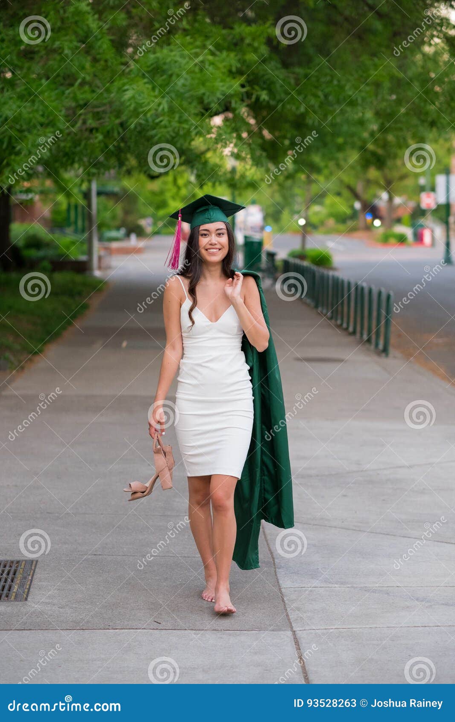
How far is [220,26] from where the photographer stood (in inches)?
571

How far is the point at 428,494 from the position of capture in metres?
6.91

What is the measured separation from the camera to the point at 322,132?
21203 mm

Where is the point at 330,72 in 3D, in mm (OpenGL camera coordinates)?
(1772, 4932, -16516)

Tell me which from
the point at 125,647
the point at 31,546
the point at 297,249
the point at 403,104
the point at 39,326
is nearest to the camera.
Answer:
the point at 125,647

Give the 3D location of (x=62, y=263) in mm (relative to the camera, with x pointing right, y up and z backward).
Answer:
(-5641, 3316, -32875)

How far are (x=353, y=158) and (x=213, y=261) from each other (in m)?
29.4

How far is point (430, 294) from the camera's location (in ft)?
86.1

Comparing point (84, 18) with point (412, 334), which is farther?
point (412, 334)

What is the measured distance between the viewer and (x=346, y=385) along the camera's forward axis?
1191 cm

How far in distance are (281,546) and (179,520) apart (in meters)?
0.80

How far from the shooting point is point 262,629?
4.41m

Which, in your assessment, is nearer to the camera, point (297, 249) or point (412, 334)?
point (412, 334)

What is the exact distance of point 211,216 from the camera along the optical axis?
4.68 meters

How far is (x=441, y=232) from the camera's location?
228 ft

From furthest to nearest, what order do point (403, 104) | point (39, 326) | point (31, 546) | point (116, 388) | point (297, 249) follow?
point (297, 249) → point (403, 104) → point (39, 326) → point (116, 388) → point (31, 546)

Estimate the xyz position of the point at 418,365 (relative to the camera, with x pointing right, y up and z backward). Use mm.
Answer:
(2765, -59, -13953)

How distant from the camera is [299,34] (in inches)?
680

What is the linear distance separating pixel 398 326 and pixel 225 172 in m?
4.71

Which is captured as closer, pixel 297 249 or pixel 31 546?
pixel 31 546

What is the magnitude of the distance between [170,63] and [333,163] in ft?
103

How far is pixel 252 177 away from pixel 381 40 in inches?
175

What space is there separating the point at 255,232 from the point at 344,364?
40.1 meters
